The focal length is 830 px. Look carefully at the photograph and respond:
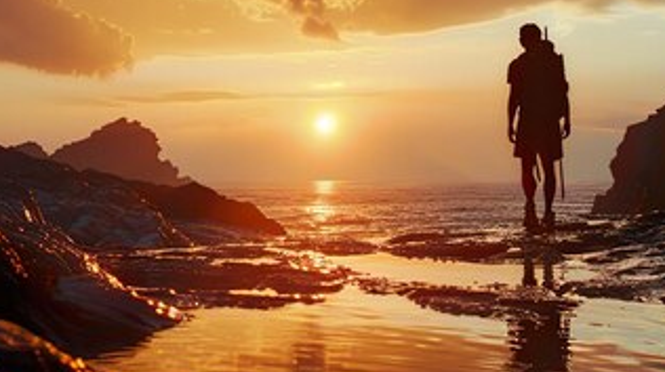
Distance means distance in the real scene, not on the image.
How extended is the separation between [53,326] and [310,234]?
51.8 ft

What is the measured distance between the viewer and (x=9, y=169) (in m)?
13.9

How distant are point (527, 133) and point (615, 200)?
52.7m

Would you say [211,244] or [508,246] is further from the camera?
[211,244]

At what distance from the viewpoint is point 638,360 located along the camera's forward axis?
4138mm

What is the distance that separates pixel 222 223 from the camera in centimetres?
1988

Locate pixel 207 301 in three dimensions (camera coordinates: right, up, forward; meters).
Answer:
(-0.92, -0.85, 6.45)

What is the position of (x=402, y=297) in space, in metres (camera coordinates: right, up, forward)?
(0.58, -0.89, 6.80)

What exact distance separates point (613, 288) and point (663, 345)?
8.96ft

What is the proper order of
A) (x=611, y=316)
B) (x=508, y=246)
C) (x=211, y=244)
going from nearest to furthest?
1. (x=611, y=316)
2. (x=508, y=246)
3. (x=211, y=244)

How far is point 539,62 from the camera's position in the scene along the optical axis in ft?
42.1

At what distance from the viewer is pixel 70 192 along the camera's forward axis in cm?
1449

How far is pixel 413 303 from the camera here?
6.37 m

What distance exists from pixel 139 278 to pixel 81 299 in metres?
3.03

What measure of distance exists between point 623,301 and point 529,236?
613cm

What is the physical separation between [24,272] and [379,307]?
2.61m

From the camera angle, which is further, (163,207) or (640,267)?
(163,207)

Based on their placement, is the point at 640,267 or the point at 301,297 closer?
the point at 301,297

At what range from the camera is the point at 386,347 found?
173 inches

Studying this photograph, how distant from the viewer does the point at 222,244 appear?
45.4ft

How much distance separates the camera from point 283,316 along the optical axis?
5578 mm

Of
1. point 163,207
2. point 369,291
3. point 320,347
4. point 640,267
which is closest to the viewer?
point 320,347

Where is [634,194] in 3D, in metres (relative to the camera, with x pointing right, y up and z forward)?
(21.03, -0.62, 56.70)
